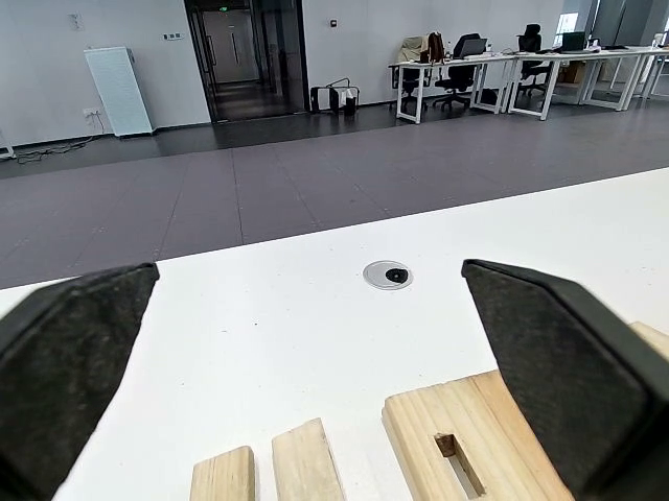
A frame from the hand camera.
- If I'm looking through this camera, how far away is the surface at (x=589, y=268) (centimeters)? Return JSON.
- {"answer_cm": 40.2}
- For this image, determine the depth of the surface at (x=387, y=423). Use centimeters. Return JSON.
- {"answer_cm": 23.4}
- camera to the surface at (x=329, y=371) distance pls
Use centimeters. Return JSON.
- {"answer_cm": 29.0}
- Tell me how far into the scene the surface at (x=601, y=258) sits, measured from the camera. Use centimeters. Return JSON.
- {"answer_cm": 42.2}
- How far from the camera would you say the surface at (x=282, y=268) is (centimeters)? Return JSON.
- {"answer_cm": 44.4}
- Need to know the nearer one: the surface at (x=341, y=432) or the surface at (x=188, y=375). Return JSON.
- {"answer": "surface at (x=341, y=432)"}
